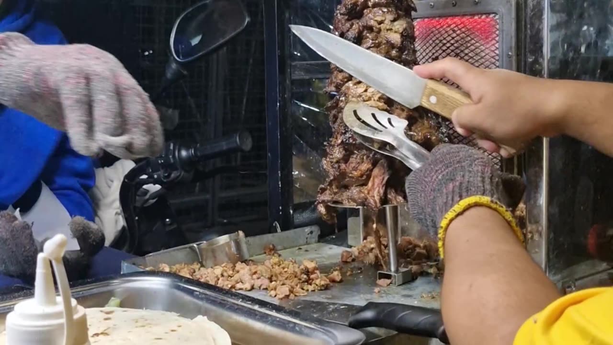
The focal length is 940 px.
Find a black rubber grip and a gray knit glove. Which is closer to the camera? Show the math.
Black rubber grip: pixel (400, 319), depth ≈ 121.2 cm
Gray knit glove: pixel (459, 188), depth ≈ 109.4 cm
Depths: 109.4 < 121.2
Closer: gray knit glove
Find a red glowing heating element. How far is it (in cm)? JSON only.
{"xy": [459, 39], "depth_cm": 152.1}
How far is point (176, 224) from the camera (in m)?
1.686
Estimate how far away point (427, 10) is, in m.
1.572
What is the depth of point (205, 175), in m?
1.723
